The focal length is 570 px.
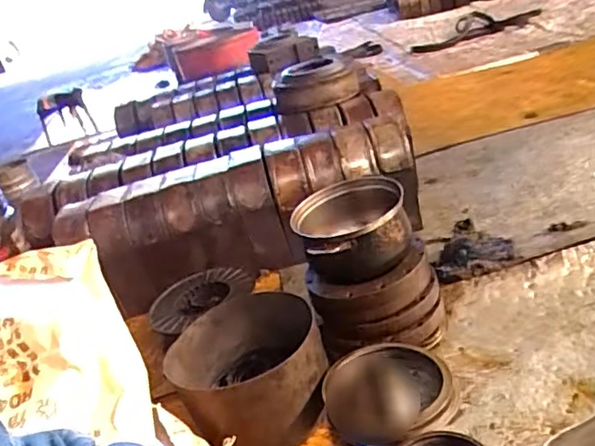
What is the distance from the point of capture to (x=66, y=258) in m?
1.015

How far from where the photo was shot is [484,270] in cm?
115.1

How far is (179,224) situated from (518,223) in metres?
0.834

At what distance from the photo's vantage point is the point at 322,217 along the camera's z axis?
3.713 ft

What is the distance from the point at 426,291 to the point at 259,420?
1.199 feet

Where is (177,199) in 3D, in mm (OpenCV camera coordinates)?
(-294, -59, 1445)

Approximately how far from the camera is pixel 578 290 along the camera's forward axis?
1.064 meters

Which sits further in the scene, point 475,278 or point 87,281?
point 475,278

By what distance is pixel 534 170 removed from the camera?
1611mm

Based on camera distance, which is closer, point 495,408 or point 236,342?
point 495,408

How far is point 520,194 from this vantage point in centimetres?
148.6

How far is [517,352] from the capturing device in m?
0.963

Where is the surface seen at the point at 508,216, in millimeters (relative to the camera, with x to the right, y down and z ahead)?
(540, -18, 1411)

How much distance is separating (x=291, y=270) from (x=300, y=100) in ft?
2.197

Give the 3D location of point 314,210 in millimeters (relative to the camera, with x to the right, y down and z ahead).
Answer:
(36, -26, 1145)

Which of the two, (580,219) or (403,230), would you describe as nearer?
(403,230)

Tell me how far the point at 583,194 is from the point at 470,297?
598 mm

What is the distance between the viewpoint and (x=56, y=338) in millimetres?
862

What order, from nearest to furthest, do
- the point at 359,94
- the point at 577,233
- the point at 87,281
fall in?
the point at 87,281, the point at 577,233, the point at 359,94

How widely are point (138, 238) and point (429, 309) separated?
2.521 feet

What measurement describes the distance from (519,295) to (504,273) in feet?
0.191

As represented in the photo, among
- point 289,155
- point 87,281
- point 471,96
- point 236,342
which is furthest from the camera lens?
point 471,96

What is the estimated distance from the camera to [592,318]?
100.3 cm
